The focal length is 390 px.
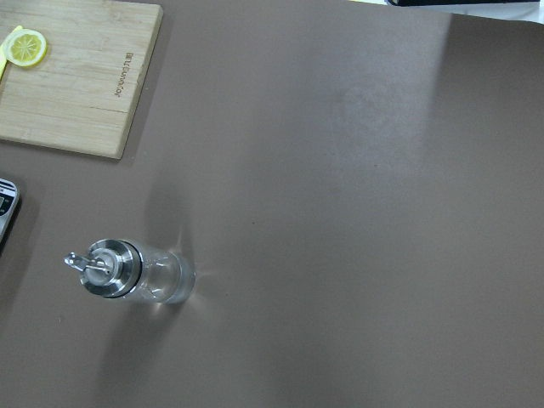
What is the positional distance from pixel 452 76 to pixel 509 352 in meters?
0.34

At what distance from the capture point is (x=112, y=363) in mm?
491

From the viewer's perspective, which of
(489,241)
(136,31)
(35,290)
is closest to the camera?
(489,241)

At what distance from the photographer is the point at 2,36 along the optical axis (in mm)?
605

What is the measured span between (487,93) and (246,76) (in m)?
0.32

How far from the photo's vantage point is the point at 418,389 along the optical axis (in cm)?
44.3

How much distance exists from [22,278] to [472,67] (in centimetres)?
66.3

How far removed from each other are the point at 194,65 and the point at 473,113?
0.39 metres

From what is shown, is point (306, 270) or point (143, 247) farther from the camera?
point (306, 270)

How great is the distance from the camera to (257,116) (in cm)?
53.9

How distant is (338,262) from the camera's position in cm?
48.4

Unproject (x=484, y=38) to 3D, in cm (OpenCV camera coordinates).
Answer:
(28.3, -21.9, 52.3)

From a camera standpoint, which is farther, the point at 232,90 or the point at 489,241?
the point at 232,90

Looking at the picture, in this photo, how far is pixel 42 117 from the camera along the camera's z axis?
1.849 ft

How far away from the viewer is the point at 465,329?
451 millimetres

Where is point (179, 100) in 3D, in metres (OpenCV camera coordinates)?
(-0.133, -0.145, 0.560)

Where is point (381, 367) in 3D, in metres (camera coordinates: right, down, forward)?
(0.125, 0.190, 0.453)

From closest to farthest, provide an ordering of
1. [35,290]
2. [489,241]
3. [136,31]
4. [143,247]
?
[143,247] → [489,241] → [35,290] → [136,31]

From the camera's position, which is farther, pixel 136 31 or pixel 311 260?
pixel 136 31

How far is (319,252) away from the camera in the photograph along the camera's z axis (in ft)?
1.60

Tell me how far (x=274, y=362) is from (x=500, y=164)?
0.37m

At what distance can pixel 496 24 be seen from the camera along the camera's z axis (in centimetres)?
52.5

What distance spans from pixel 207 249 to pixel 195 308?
0.07m
